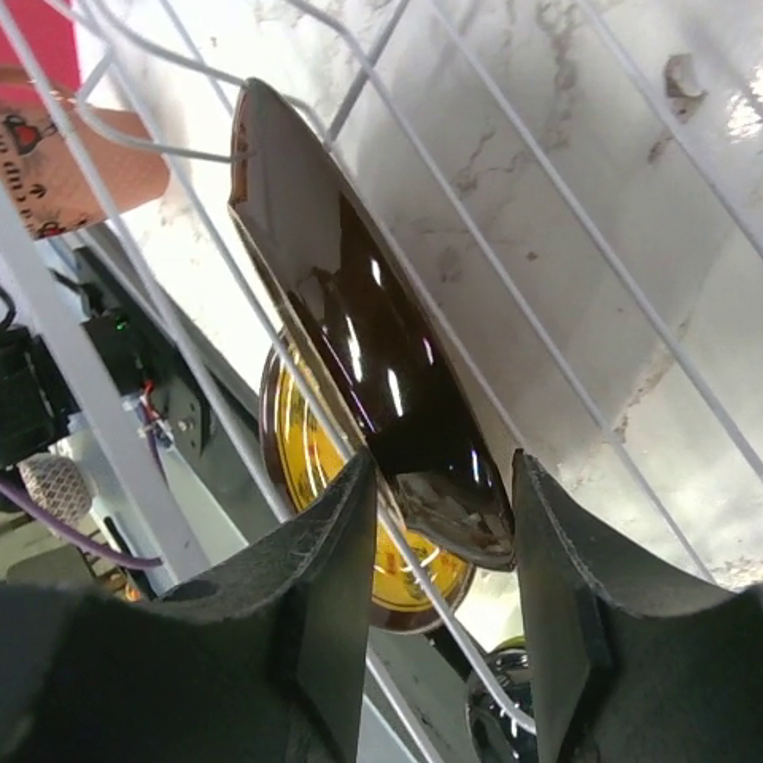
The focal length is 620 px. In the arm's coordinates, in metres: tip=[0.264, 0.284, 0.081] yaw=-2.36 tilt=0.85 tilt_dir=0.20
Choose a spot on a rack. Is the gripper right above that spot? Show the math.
Rack: pixel (717, 277)
Where the gripper would land: (475, 452)
Error right in the image ≈ 0.030 m
Error up in the image ≈ 0.039 m
Image right, in the arm's axes = (cos(yaw), sin(yaw)) = (cos(-2.36), sin(-2.36)) = (-0.710, -0.704)
Image up, in the arm's axes = (-sin(yaw), cos(yaw)) = (0.704, -0.710)
Move = error right × image right + error up × image up = 0.030 × (-0.710, -0.704) + 0.039 × (0.704, -0.710) = (0.006, -0.049) m
Goal = tip + move = (0.264, 0.284) + (0.006, -0.049) = (0.270, 0.235) m
Length of the move = √(0.006² + (-0.049)²) = 0.049 m
Lined up (within 0.02 m)? 0.049 ≥ 0.02, so no
